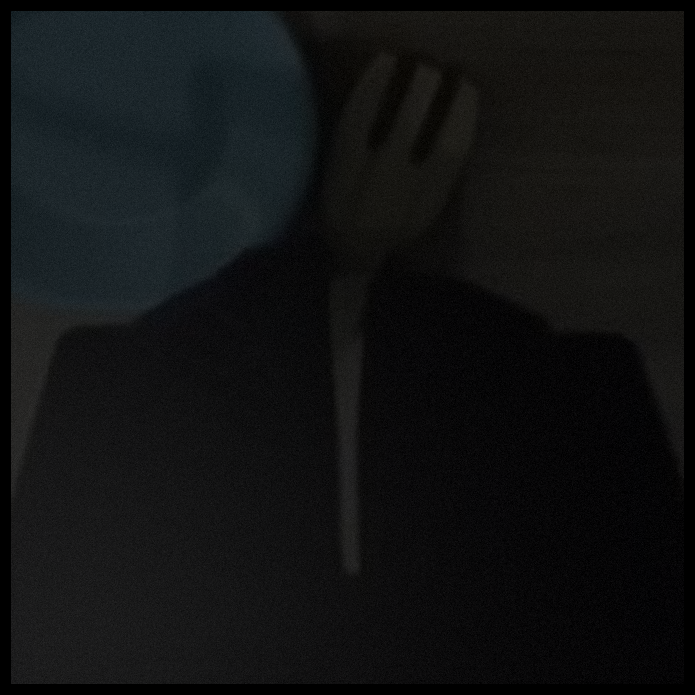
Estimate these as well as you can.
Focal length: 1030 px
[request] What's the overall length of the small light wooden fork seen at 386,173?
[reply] 4 centimetres.
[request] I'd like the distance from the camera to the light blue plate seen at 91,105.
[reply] 19 centimetres.
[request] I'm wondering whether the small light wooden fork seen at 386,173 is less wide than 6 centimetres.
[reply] Yes.
